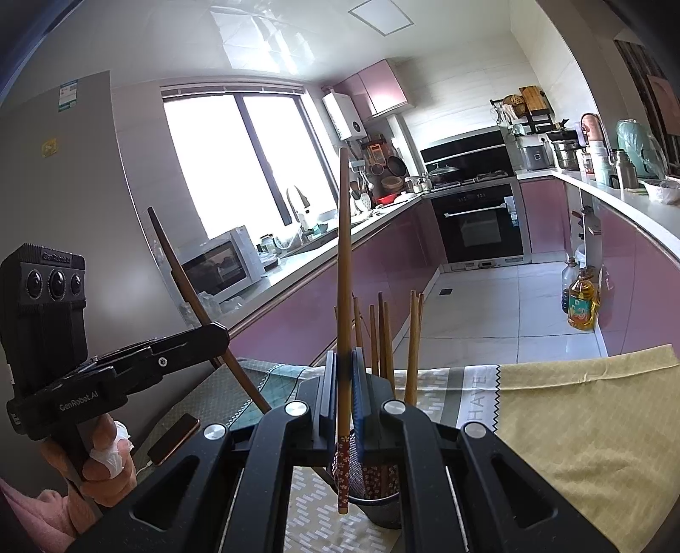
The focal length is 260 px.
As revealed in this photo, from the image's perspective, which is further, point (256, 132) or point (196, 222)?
point (256, 132)

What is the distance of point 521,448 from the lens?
194mm

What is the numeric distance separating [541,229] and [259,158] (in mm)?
2340

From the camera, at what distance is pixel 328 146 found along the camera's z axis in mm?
2177

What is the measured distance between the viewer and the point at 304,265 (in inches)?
41.67

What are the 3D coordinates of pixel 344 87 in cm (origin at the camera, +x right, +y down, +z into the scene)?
(3.6, -221.5, 215.0)

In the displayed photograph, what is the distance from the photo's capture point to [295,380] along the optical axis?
46.4 centimetres

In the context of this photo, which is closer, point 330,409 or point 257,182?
point 330,409

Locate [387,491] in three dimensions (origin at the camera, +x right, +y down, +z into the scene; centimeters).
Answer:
(4.1, 17.7, 18.3)

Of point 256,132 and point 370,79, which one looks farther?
point 370,79

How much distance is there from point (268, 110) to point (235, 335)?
6.512ft

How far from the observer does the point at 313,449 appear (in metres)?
0.065

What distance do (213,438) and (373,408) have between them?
0.171 ft

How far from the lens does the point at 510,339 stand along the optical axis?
1.274 metres

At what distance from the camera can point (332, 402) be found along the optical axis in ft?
0.276

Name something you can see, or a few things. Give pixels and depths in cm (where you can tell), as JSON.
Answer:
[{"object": "cloth", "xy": [574, 426]}, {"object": "light chopstick", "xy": [343, 297]}, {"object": "cup", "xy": [383, 506]}, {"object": "phone", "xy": [174, 438], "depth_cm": 39.4}]

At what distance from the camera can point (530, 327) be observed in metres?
1.271

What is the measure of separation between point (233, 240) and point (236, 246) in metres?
0.023
